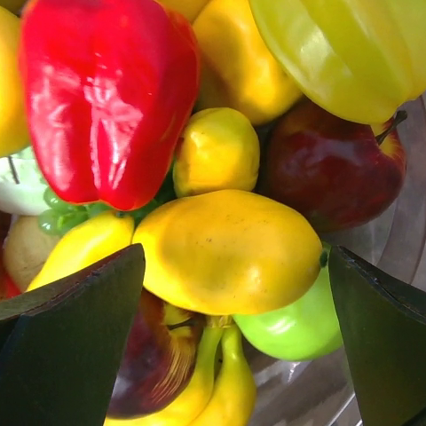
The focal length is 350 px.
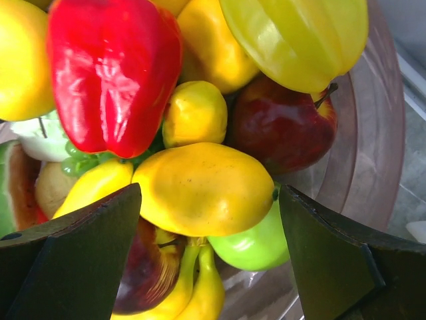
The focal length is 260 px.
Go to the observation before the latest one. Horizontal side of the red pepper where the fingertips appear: right
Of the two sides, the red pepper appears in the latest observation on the left.
